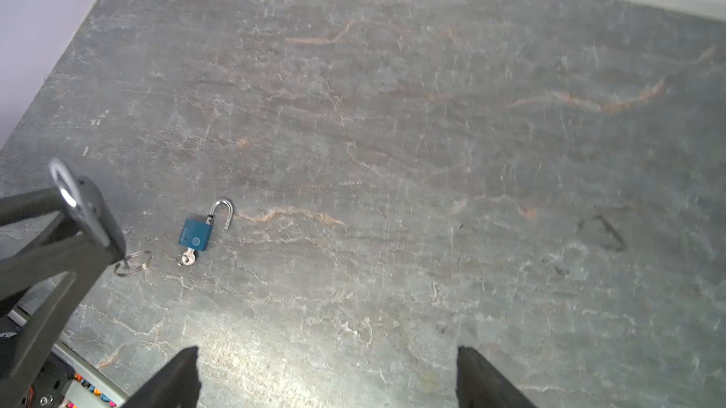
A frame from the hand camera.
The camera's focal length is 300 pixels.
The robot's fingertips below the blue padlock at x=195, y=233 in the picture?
Yes.
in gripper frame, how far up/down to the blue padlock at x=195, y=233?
Shift 137 mm down.
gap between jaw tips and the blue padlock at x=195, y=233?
The gap is 354 mm.
